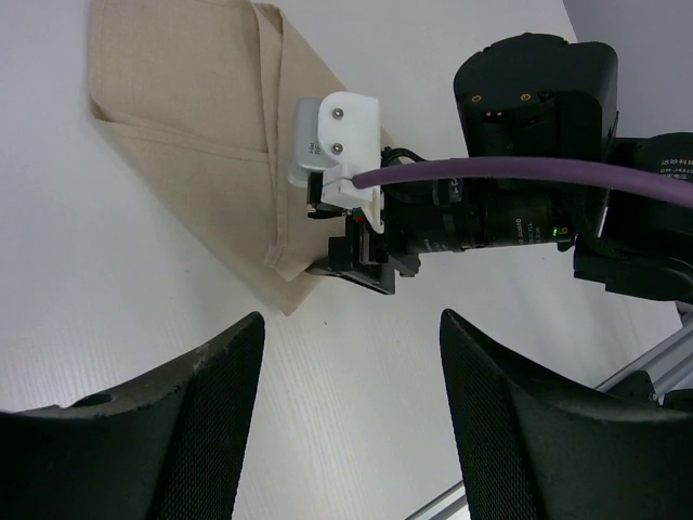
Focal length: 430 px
Looking at this frame, should the TCP go left to align with the cloth seen at 198,81? Reply YES or NO.
=> YES
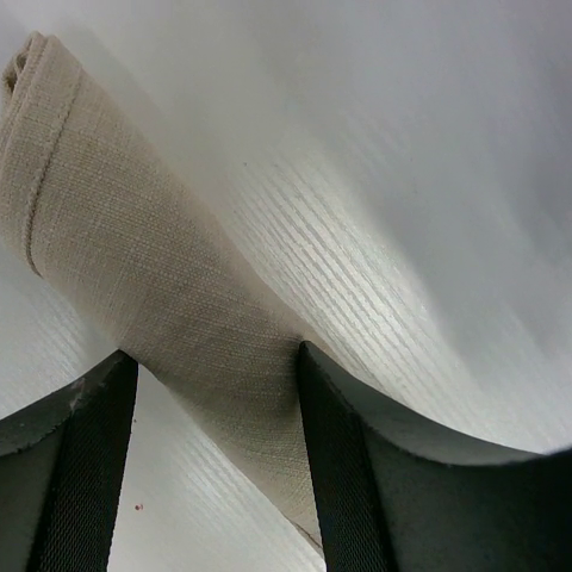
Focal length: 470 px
Looking at this frame, should the TCP go left to align with the cloth seen at 78,193? Reply YES or NO.
=> YES
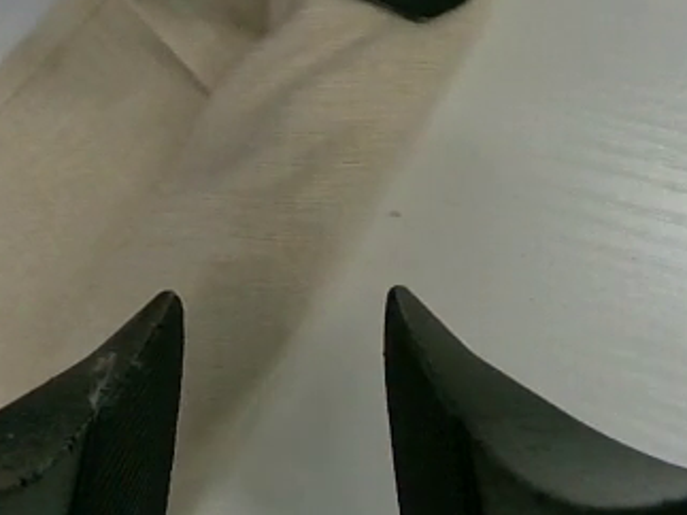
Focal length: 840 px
Looking at this frame, should the TCP go left to align with the cloth seen at 200,124? Reply YES or NO.
=> YES
